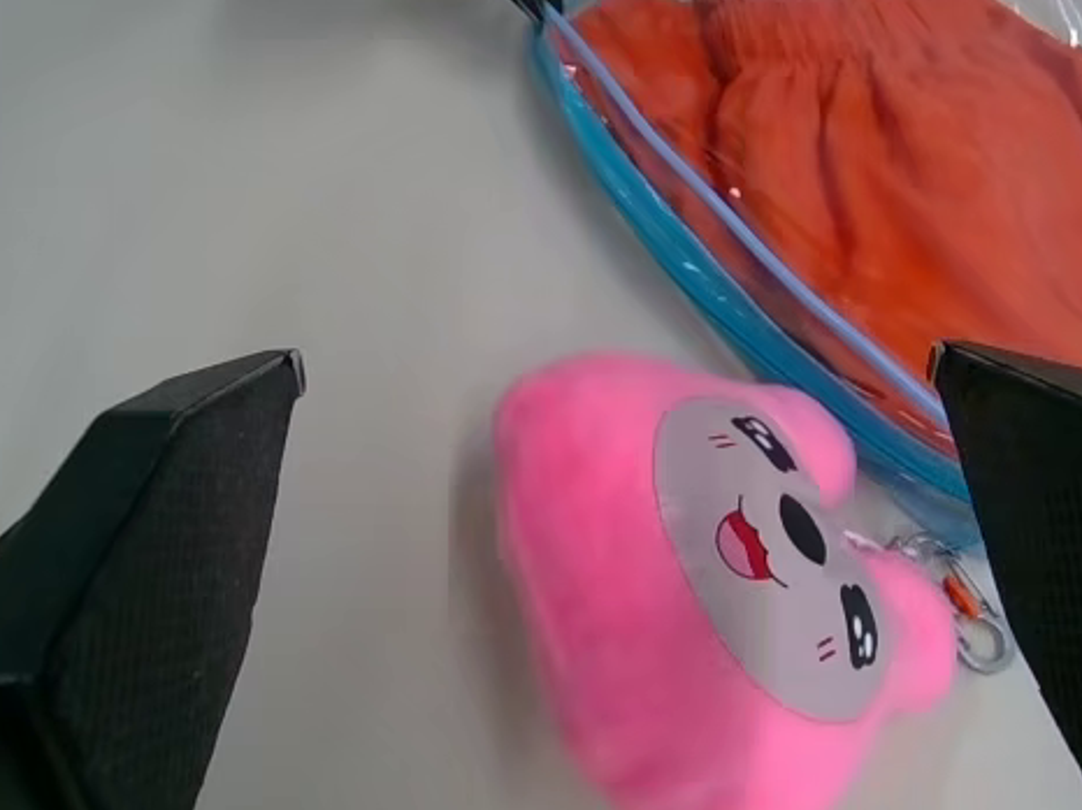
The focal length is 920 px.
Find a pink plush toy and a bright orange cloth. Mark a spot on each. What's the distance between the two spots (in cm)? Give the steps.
Pink plush toy: at (727, 653), depth ≈ 15.0 cm
Bright orange cloth: at (950, 172), depth ≈ 26.8 cm
Gap in the image plane ≈ 12.7 cm
Depth gap = 26.8 − 15.0 = 11.8 cm
Total distance = √(gap in the image plane² + depth gap²) = √(12.7² + 11.8²) = 17.3 cm
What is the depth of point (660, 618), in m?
0.155
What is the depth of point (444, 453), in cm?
23.0
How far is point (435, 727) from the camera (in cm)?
18.8
